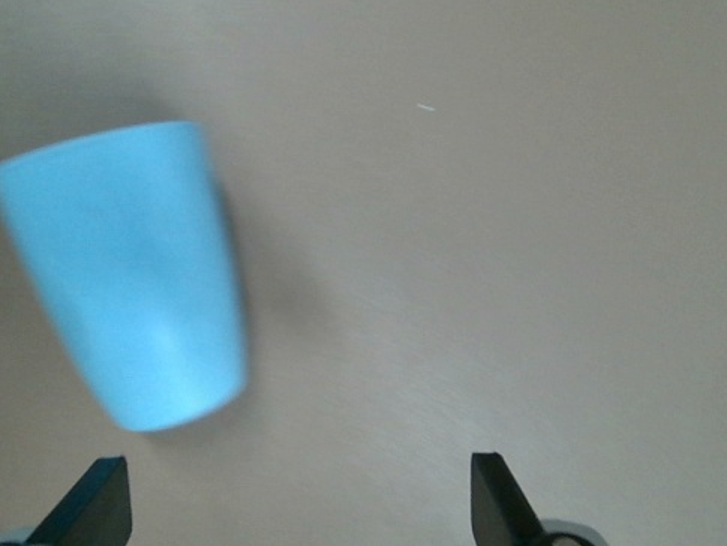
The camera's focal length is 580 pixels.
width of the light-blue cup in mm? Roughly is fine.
70 mm
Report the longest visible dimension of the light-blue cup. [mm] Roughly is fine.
close to 108 mm
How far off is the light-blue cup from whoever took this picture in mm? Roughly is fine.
Depth: 193 mm.
